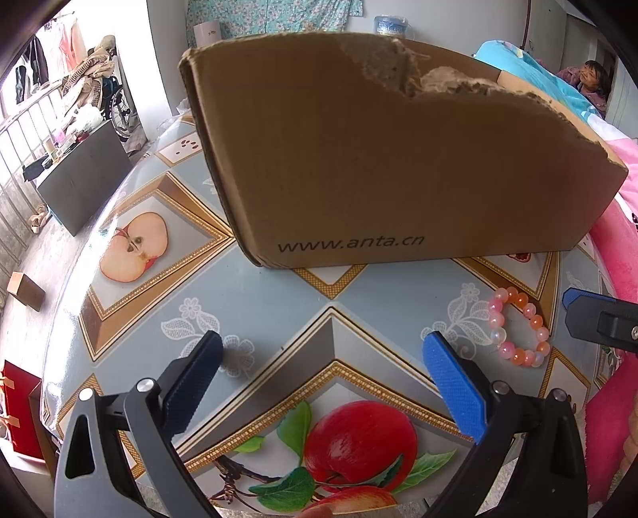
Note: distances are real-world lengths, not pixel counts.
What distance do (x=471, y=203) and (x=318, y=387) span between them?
0.356 ft

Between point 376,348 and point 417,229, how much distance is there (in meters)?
0.060

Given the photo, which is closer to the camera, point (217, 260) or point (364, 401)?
point (364, 401)

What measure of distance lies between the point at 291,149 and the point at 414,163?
44 mm

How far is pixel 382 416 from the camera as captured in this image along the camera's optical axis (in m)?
0.090

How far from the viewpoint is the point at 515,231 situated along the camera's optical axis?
0.113 m

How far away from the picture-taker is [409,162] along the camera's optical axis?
0.253 feet

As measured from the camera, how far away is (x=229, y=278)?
0.429 feet

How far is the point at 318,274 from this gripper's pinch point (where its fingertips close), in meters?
0.032

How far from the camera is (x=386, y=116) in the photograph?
0.062 m

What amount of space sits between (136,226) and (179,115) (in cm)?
151.0

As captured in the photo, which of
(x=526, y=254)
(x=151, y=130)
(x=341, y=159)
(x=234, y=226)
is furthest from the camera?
(x=151, y=130)

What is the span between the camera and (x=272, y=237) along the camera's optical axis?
10.9 centimetres

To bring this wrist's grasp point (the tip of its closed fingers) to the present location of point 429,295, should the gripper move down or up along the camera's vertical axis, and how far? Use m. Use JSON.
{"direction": "up", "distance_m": 0.020}

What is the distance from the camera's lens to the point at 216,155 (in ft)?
0.233

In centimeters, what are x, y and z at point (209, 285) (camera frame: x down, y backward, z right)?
(1.0, -12.8, -6.1)

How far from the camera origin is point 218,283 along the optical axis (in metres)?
0.129

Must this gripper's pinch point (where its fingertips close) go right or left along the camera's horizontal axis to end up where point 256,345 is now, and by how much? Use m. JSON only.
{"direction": "left", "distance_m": 0.030}

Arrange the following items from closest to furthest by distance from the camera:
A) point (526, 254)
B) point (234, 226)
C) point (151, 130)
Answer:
point (234, 226) → point (526, 254) → point (151, 130)

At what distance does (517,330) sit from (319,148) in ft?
0.474

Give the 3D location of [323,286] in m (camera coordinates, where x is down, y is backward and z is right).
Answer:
(0.009, -0.127, 0.002)

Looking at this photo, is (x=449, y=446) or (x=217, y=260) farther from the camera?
(x=217, y=260)

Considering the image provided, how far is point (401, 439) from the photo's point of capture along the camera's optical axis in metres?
0.084

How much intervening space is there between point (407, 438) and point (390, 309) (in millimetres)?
65

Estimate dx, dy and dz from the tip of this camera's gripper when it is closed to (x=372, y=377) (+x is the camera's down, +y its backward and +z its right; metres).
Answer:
(0.014, 0.029, 0.024)

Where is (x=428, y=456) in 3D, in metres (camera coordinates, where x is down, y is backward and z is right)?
(0.084, -0.078, 0.049)
